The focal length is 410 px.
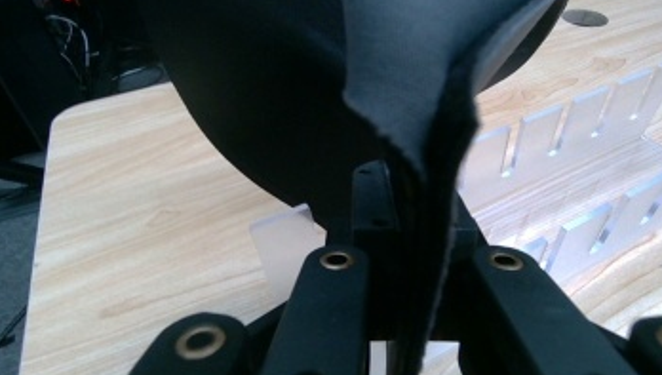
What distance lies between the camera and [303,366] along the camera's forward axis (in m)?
0.053

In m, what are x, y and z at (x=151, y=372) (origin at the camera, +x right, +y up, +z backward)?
(-0.023, -0.023, -0.054)

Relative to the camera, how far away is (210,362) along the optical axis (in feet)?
0.183

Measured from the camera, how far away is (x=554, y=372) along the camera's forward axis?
5.0 cm

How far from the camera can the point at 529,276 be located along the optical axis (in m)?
0.069

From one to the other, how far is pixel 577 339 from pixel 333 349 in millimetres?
33

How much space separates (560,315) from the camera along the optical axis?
0.195 ft

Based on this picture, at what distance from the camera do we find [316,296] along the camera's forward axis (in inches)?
2.62

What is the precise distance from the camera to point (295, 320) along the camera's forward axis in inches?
2.41

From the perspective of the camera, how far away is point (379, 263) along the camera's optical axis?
0.083 m

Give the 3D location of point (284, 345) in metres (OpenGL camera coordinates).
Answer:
(-0.006, -0.021, -0.057)

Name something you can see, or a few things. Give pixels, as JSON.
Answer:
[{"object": "clear slotted rack", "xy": [609, 153]}, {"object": "table", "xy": [143, 193]}]
